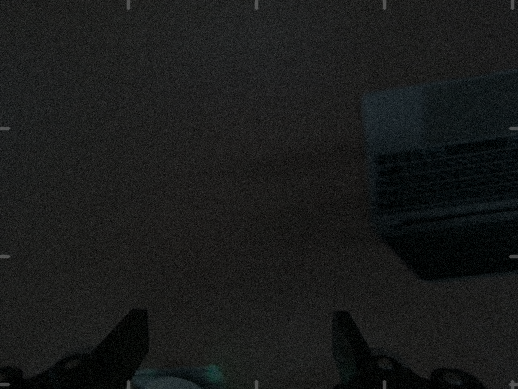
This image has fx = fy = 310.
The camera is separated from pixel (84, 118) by 48 cm.
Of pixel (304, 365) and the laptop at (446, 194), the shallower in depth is the laptop at (446, 194).
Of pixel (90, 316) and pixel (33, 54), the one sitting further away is pixel (90, 316).
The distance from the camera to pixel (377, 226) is 51 cm.
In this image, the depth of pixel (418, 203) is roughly 49 cm.
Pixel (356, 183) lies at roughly 49 cm from the camera.
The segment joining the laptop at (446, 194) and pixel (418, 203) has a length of 4 cm.
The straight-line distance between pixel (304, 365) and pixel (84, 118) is 60 cm.
